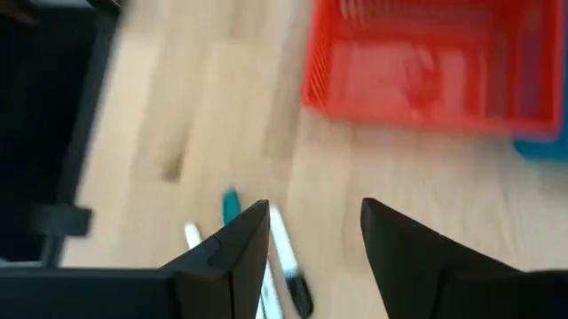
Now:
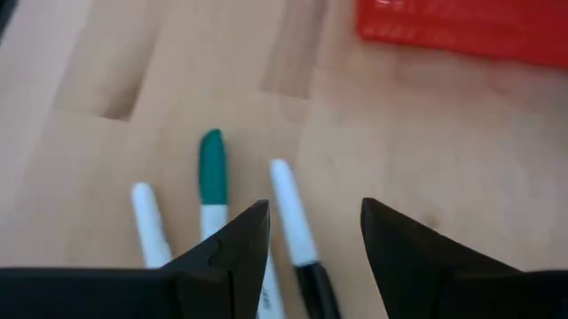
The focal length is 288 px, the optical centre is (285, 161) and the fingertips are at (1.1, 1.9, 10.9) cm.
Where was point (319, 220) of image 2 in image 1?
[299, 246]
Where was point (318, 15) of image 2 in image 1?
[297, 101]
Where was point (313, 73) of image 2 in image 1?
[295, 143]
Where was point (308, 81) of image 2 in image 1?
[291, 149]
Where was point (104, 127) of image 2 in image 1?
[163, 186]
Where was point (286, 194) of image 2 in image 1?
[278, 228]
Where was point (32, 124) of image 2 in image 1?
[119, 187]
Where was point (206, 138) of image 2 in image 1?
[226, 193]
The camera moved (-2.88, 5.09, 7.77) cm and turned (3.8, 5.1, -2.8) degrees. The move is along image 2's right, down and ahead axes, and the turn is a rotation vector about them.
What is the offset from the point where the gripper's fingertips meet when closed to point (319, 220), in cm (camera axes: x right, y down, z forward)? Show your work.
Same point in image 1: (299, 246)
Lens distortion: small
Without the rotation = (299, 246) rotated by (-3.8, -5.1, 2.8) degrees = (269, 267)
Disparity in x = 269 - 319 = -50 px
Pixels from centre = 269 - 285 = -16 px
Depth = (focal length * move right - pixels from centre * move ahead) / disparity = (288 * (-2.88) - (-16) * 7.77) / (-50) = (-829.44 - (-124.32)) / (-50) = -705.12 / (-50) = 14.1 cm
Right of the camera = (x - centre x) * depth / focal length = (319 - 285) * 14.1 / 288 = 1.7 cm
Down from the camera = (y - centre y) * depth / focal length = (220 - 161) * 14.1 / 288 = 2.9 cm
Offset = (right, down, depth) - fingertips = (1.7, 2.9, 14.1) - (1.1, 1.9, 10.9) = (0.6, 1.0, 3.2) cm
If I closed now, would that point be between the fingertips? no
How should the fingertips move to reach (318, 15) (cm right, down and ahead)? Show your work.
Same point in image 1: (297, 101)
Lens distortion: small
Without the rotation = (297, 101) rotated by (-3.8, -5.1, 2.8) degrees = (274, 121)
Disparity in y = 121 - 15 = 106 px
Pixels from centre = 121 - 161 = -40 px
Depth = (focal length * move down - pixels from centre * move ahead) / disparity = (288 * 5.09 - (-40) * 7.77) / 106 = (1465.92 - (-310.8)) / 106 = 1776.72 / 106 = 16.8 cm
Right of the camera = (x - centre x) * depth / focal length = (318 - 285) * 16.8 / 288 = 1.9 cm
Down from the camera = (y - centre y) * depth / focal length = (15 - 161) * 16.8 / 288 = -8.5 cm
Offset = (right, down, depth) - fingertips = (1.9, -8.5, 16.8) - (1.1, 1.9, 10.9) = (0.8, -10.4, 5.9) cm
If I closed now, would that point be between the fingertips? no
